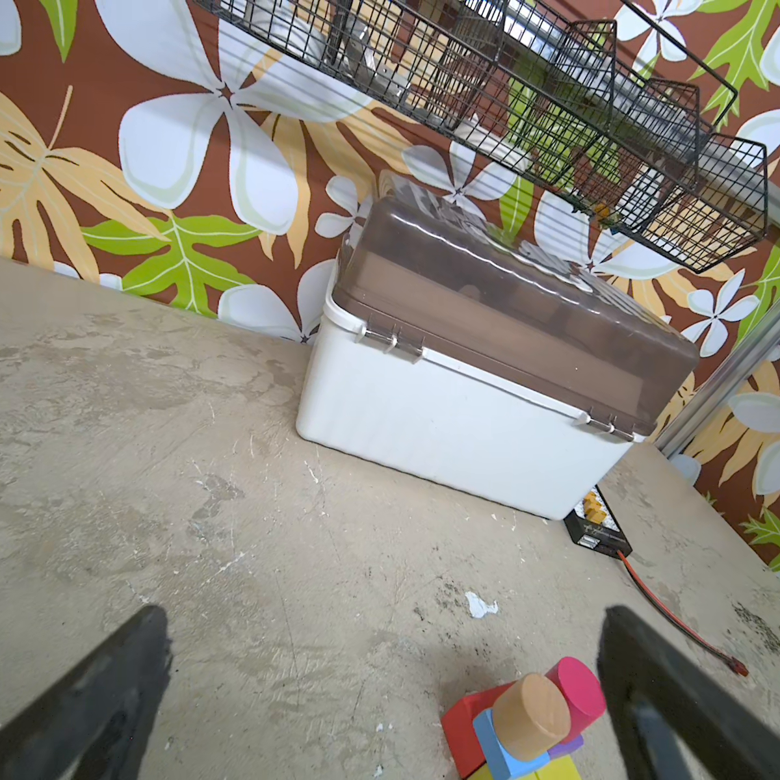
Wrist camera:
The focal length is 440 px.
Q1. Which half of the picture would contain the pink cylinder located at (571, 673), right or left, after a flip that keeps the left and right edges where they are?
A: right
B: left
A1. A

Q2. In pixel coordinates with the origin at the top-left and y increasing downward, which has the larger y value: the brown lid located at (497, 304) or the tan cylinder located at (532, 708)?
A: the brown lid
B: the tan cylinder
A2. B

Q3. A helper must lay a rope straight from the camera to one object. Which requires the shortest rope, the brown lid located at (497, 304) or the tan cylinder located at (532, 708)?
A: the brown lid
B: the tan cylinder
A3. B

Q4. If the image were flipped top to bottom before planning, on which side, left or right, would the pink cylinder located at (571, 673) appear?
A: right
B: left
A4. A

